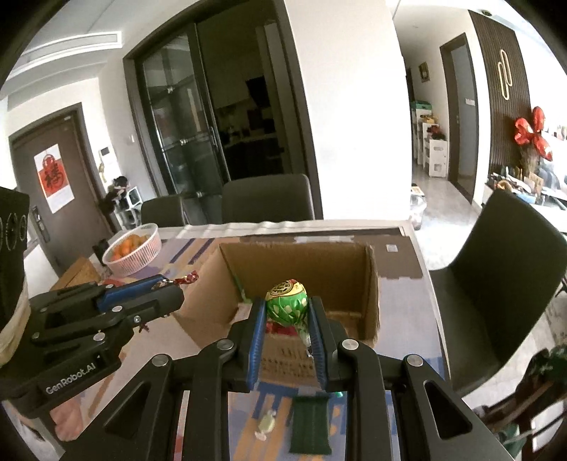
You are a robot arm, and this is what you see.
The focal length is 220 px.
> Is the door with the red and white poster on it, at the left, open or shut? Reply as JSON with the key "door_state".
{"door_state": "shut"}
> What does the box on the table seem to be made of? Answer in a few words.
Brown cardboard
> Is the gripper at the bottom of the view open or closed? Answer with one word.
Closed
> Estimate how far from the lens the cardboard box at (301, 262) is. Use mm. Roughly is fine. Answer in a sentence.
That's 311 millimetres.
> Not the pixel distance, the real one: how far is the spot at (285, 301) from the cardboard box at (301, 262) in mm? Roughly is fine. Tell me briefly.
204 millimetres
